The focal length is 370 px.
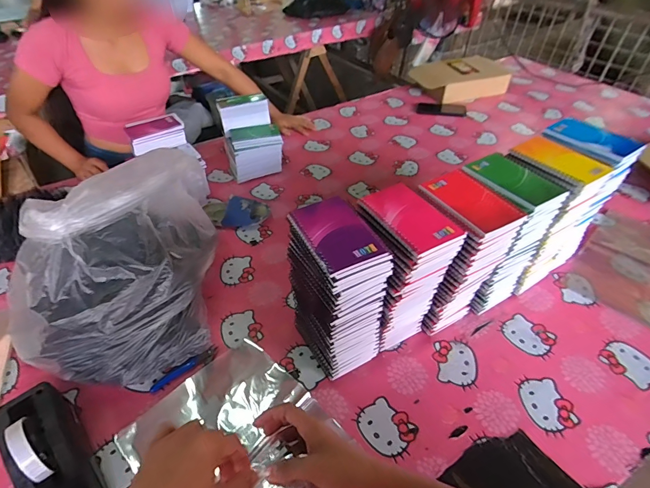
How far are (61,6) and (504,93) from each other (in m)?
1.455

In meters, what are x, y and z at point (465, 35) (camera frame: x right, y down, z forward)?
(0.751, -1.120, 2.051)

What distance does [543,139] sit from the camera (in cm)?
72.3

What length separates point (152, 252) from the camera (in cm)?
60.3

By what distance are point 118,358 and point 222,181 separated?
0.624 metres

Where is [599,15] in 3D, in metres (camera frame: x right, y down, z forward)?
(1.065, -0.891, 1.519)

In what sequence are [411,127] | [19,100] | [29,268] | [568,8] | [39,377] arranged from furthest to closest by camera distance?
[568,8] → [411,127] → [19,100] → [39,377] → [29,268]

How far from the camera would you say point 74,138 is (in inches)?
43.93

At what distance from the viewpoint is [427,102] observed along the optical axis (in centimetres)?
146.3

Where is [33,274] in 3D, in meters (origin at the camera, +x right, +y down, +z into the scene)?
(-0.417, 0.043, 0.508)

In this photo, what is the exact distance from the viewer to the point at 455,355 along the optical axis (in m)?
0.680

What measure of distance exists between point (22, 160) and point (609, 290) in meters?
2.653

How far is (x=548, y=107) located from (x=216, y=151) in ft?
3.925

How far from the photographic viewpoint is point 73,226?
0.510 m

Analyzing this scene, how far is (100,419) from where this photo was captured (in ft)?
1.921

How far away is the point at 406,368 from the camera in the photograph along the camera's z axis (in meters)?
0.660

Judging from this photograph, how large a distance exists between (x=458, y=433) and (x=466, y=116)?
1157mm

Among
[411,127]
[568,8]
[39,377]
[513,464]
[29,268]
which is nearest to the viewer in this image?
[29,268]

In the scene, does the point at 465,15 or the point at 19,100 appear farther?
the point at 465,15

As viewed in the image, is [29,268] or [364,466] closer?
[364,466]

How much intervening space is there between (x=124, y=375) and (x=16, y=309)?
0.187 m

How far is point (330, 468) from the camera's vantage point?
39.3cm

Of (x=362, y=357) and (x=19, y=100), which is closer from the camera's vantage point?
(x=362, y=357)
